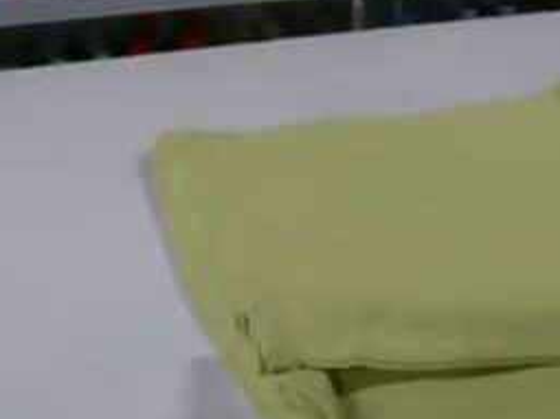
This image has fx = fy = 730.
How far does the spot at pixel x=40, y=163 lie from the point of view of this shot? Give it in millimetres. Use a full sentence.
The spot at pixel x=40, y=163 has a depth from the camera of 419 mm.
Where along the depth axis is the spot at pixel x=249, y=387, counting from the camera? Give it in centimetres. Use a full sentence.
The spot at pixel x=249, y=387 lies at roughly 25.7 cm from the camera.
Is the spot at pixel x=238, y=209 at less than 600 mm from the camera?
Yes.
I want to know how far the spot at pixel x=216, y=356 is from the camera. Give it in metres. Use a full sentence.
The spot at pixel x=216, y=356 sits 0.278 m from the camera.
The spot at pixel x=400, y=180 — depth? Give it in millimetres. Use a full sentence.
From where the picture was taken, the spot at pixel x=400, y=180 is about 381 mm away.
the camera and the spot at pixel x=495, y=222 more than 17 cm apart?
Yes.
